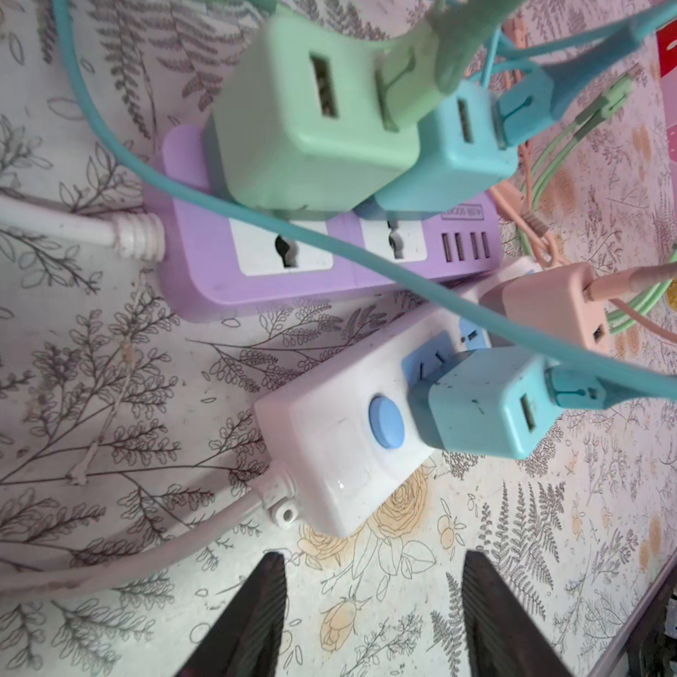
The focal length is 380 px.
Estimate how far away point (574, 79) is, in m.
0.101
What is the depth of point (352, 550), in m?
0.167
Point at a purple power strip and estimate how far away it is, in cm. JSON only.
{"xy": [209, 290], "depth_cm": 10.6}
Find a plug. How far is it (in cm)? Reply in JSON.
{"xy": [303, 146], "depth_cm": 7.8}
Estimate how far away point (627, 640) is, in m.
0.348
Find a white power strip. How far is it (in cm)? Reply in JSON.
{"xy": [344, 473], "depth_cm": 13.1}
